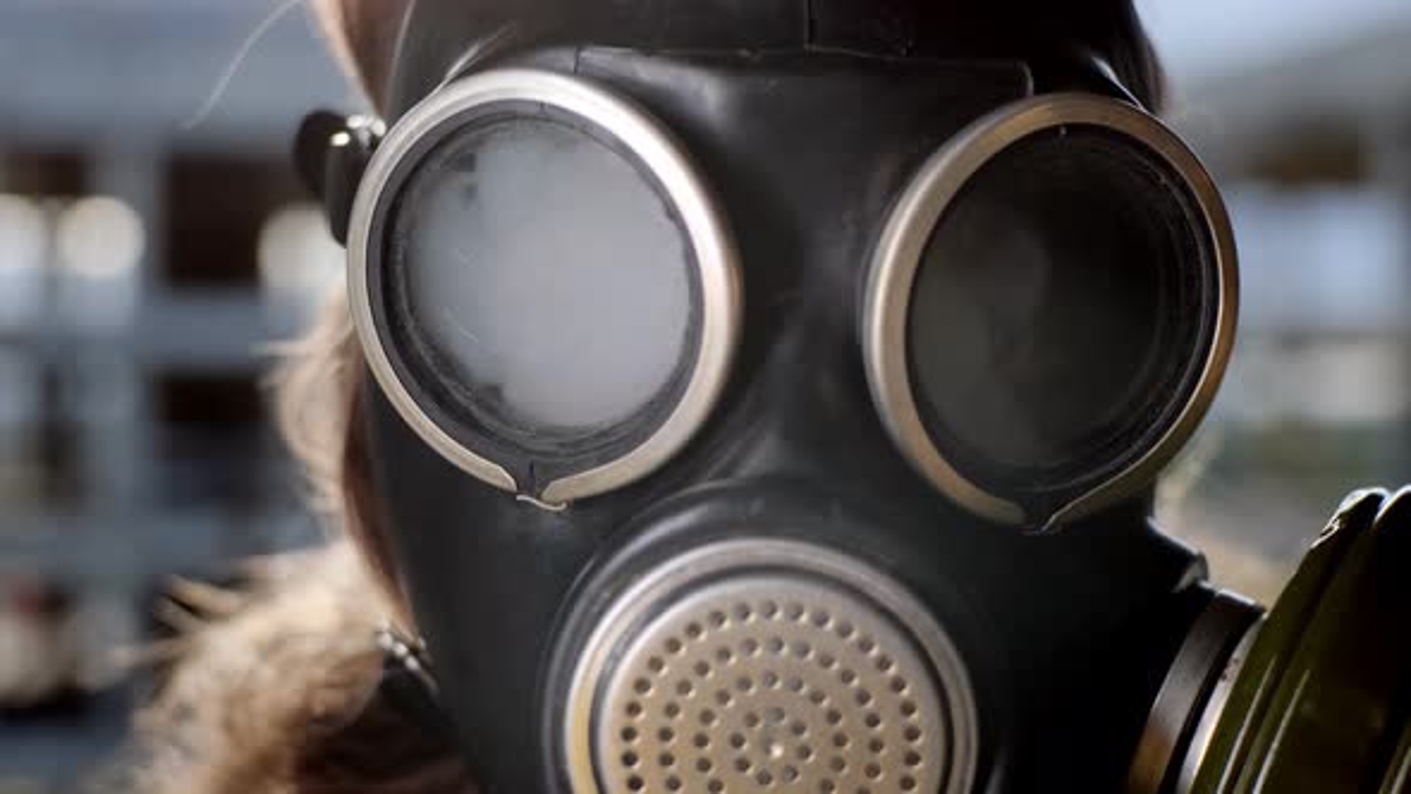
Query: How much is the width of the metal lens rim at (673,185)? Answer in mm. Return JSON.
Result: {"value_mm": 66}
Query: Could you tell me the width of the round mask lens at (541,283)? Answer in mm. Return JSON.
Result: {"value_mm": 67}
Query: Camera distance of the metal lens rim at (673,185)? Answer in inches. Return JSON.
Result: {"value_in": 15.9}
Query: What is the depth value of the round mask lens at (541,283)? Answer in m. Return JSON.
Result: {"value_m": 0.417}
